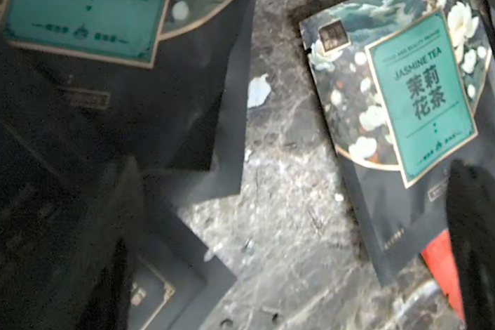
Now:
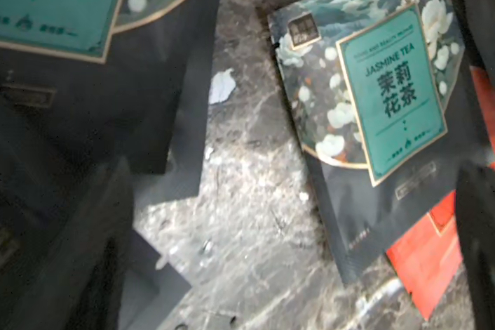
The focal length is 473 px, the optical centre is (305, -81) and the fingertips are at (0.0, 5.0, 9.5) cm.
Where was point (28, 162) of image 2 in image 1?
[88, 159]
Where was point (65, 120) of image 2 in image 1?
[119, 121]
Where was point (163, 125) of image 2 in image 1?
[206, 126]
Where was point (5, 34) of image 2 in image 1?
[65, 42]
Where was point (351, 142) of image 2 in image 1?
[382, 144]
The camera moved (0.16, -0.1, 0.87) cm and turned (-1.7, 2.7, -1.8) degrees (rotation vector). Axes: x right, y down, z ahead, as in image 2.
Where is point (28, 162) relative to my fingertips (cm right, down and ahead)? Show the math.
Same point in image 1: (88, 159)
Lens distortion: small
Without the rotation = (88, 159) rotated by (1.7, -2.7, 1.8) degrees = (56, 140)
Shift in x = 56 - 28 = 28 px
Pixels from centre = 56 - 305 = -249 px
Depth = (focal length × move right - pixels from centre × move ahead) / shift = (473 × 0.16 - (-249) × 0.87) / 28 = (75.68 - (-216.63)) / 28 = 292.31 / 28 = 10.4 cm
Right of the camera ≈ -6.1 cm
Down from the camera ≈ 5.1 cm
Offset = (right, down, depth) - fingertips = (-6.1, 5.1, 10.4) - (0.0, 5.0, 9.5) = (-6.1, 0.1, 0.9) cm
Would closing now pinch that exact spot? no
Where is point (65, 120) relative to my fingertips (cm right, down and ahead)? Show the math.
Same point in image 1: (119, 121)
Lens distortion: small
Without the rotation = (119, 121) rotated by (1.7, -2.7, 1.8) degrees = (89, 102)
Shift in x = 89 - 65 = 24 px
Pixels from centre = 89 - 305 = -216 px
Depth = (focal length × move right - pixels from centre × move ahead) / shift = (473 × 0.16 - (-216) × 0.87) / 24 = (75.68 - (-187.92)) / 24 = 263.6 / 24 = 11.0 cm
Right of the camera ≈ -5.6 cm
Down from the camera ≈ 4.4 cm
Offset = (right, down, depth) - fingertips = (-5.6, 4.4, 11.0) - (0.0, 5.0, 9.5) = (-5.6, -0.6, 1.5) cm
Would closing now pinch that exact spot? no
